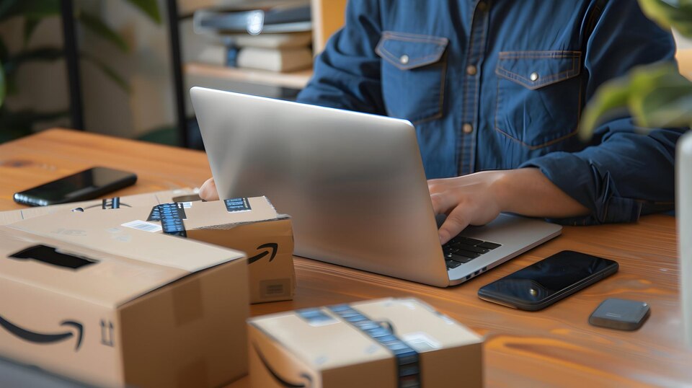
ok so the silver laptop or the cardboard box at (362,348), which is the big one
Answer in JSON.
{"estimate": "silver laptop"}
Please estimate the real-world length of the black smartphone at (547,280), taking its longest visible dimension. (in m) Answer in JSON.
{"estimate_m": 0.13}
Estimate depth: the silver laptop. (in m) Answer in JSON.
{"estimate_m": 1.22}
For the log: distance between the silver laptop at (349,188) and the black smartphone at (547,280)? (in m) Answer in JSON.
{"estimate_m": 0.21}
